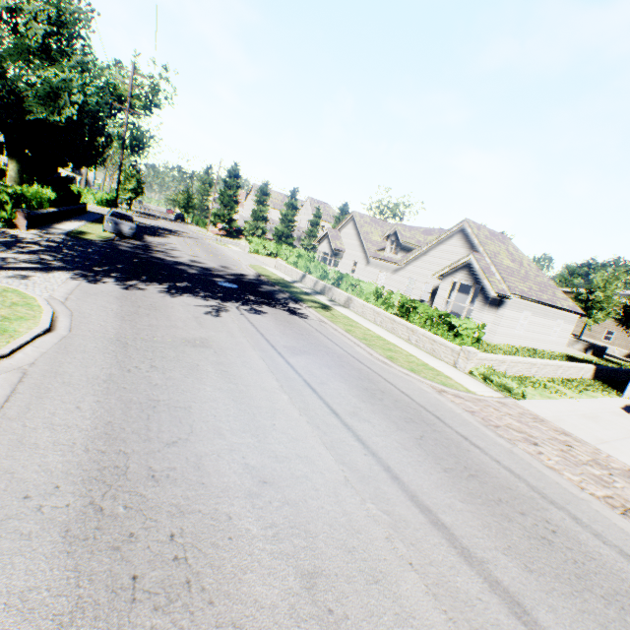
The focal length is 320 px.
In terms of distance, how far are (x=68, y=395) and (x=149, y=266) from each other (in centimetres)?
1184

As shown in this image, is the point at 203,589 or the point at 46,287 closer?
the point at 203,589

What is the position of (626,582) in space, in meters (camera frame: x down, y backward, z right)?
(3.50, -4.13, 4.08)

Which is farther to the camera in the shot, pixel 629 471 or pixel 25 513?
pixel 629 471

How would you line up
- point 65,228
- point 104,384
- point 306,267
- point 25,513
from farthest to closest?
1. point 306,267
2. point 65,228
3. point 104,384
4. point 25,513

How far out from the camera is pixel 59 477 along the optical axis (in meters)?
3.40

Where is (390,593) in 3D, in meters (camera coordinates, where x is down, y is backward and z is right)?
(2.80, -3.18, 0.76)

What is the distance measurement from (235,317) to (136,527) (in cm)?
808

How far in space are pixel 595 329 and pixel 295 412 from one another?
55946 millimetres

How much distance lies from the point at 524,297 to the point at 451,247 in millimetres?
6499

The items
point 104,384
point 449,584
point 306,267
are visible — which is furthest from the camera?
point 306,267

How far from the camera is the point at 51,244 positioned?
13.8m

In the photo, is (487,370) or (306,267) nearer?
(487,370)

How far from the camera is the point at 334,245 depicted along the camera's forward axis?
120 ft

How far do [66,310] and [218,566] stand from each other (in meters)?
7.37

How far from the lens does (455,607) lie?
321cm

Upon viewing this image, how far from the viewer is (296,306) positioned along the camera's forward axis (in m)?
15.5

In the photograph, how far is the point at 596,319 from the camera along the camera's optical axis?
38969 mm

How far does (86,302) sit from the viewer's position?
8.48 metres

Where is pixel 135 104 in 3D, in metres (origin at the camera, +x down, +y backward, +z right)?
(-28.73, -43.06, -24.56)

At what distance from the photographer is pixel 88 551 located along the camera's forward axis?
2.79 meters

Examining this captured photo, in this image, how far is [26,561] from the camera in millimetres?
2602

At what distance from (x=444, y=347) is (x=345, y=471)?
914 centimetres
